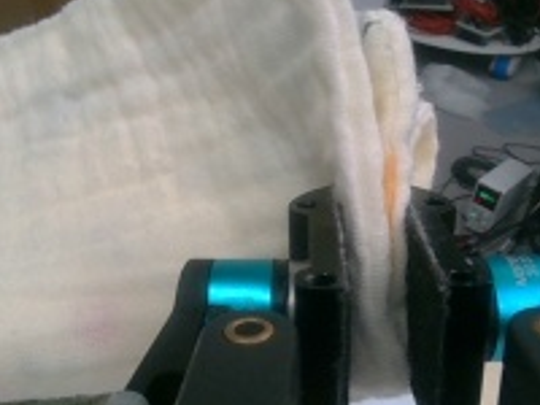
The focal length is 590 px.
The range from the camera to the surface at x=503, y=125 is 2267 millimetres.
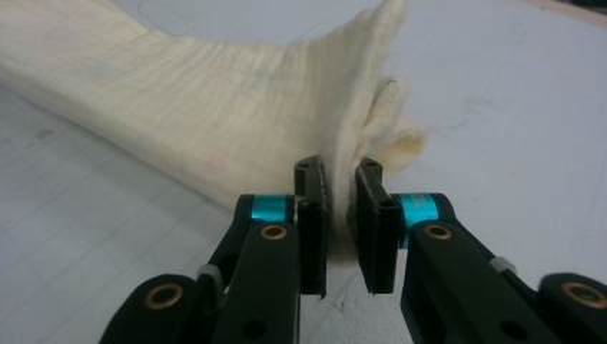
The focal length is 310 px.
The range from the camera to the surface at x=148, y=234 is 145 millimetres.
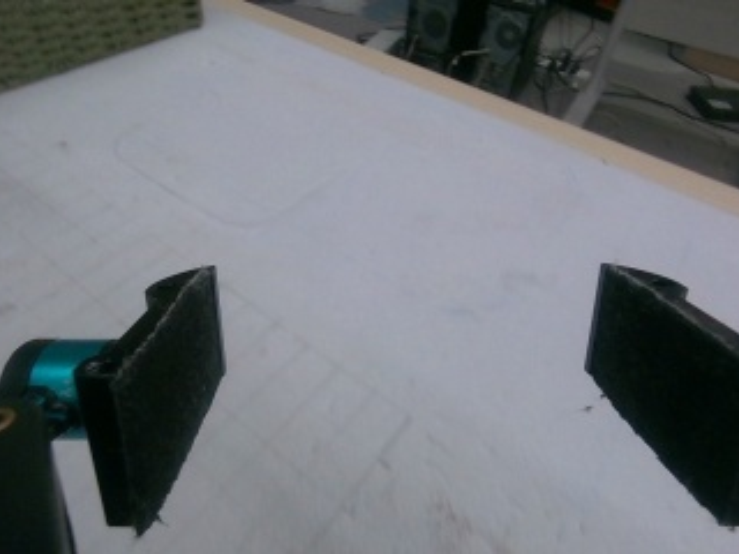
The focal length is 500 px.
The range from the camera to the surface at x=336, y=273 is 273 millimetres.
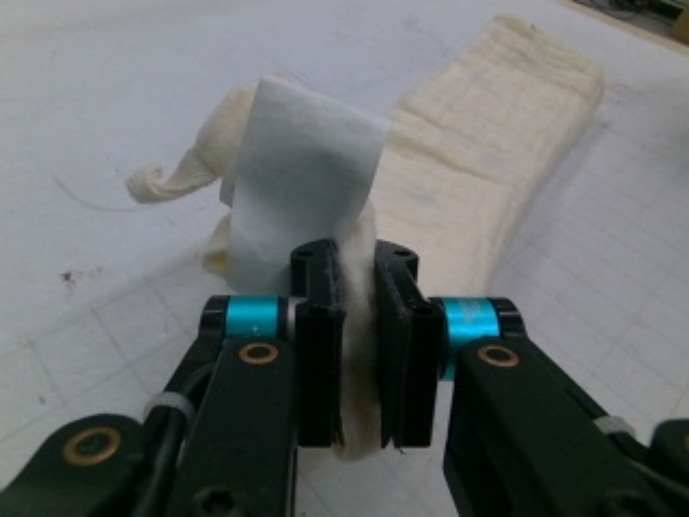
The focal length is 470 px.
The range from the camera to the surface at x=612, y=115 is 311 millimetres.
